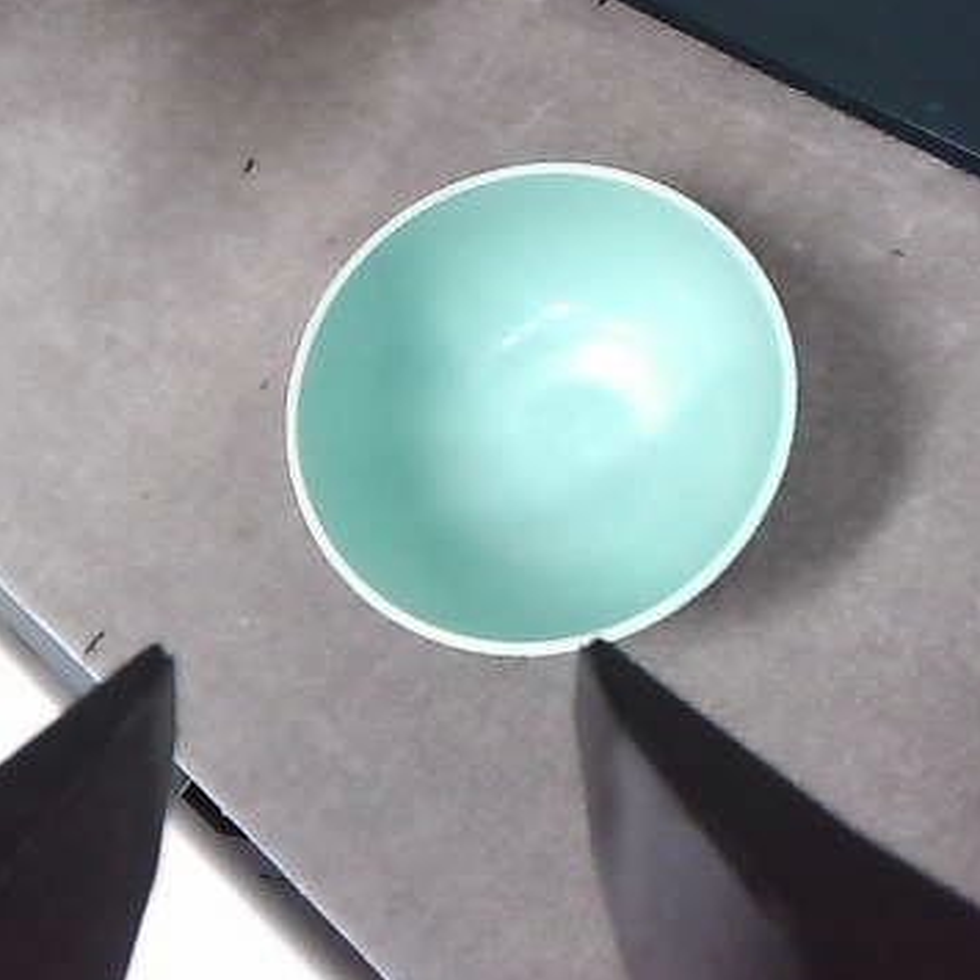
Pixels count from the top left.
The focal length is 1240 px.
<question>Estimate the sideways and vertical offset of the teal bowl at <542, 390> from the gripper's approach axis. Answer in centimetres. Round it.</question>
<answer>5 centimetres right, then 5 centimetres down</answer>
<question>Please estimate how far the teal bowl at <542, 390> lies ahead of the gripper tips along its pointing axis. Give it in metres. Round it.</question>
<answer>about 0.21 metres</answer>
